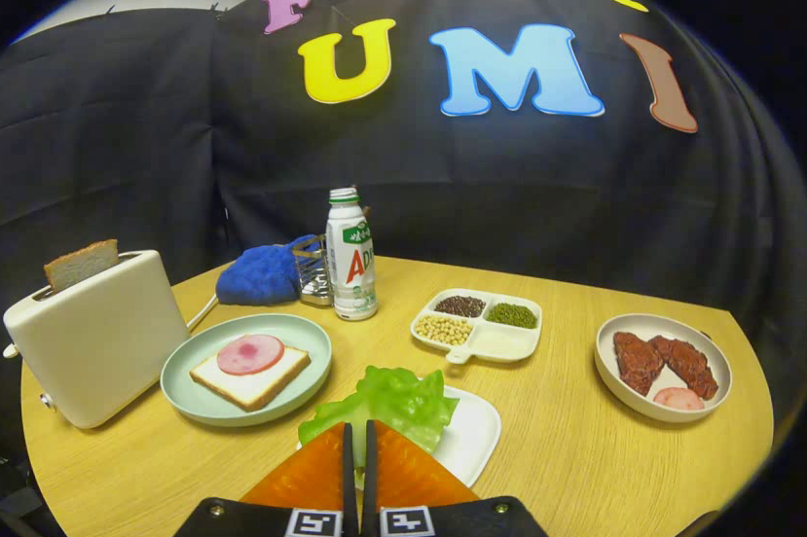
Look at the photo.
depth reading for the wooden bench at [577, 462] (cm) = 19.0
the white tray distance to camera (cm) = 23.7
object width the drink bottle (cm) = 6.8
